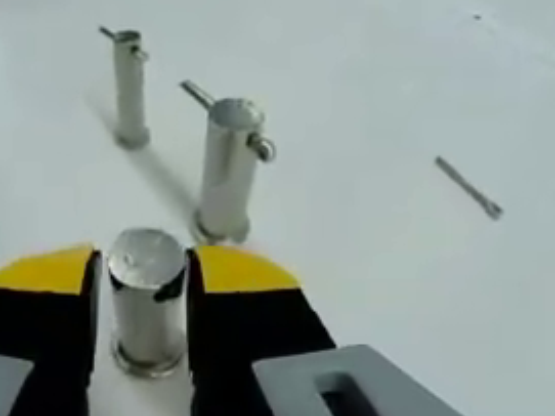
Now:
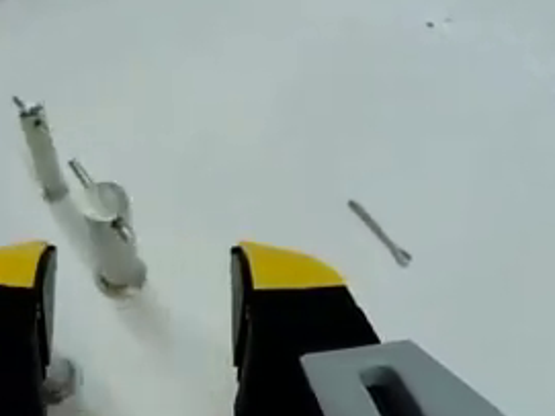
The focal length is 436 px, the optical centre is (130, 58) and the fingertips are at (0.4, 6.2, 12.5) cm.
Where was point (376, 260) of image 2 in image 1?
[465, 216]
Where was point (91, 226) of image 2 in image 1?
[214, 147]
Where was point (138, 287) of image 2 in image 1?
[238, 241]
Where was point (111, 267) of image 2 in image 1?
[213, 215]
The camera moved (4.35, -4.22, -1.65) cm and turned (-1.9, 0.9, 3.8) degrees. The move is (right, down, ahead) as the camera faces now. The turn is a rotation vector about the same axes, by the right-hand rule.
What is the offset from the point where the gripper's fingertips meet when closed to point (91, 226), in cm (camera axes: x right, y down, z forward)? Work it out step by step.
Match in image 1: (214, 147)
Lens distortion: small
Corrected for the turn = (214, 147) rotated by (1.9, -0.9, -3.8) degrees = (212, 126)
Shift in x = 212 - 91 = 121 px
Pixels from centre = 212 - 130 = 82 px
Depth = (focal length × move right - pixels from centre × move ahead) / shift = (436 × 4.35 - 82 × (-1.65)) / 121 = (1896.6 - (-135.3)) / 121 = 2031.9 / 121 = 16.8 cm
Right of the camera ≈ -1.6 cm
Down from the camera ≈ 6.9 cm
From the fingertips = (right, down, depth) - fingertips = (-1.6, 6.9, 16.8) - (0.4, 6.2, 12.5) = (-2.0, 0.7, 4.3) cm
Is that point where the fingertips would close? no
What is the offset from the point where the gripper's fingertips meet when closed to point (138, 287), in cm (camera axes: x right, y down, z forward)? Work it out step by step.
Match in image 1: (238, 241)
Lens distortion: too large to triangulate
Depth by eye ≈ 19.0 cm
Right of the camera ≈ 0.4 cm
Down from the camera ≈ 11.1 cm
From the fingertips = (right, down, depth) - fingertips = (0.4, 11.1, 19.0) - (0.4, 6.2, 12.5) = (0.0, 4.9, 6.5) cm
Is that point where the fingertips would close? no
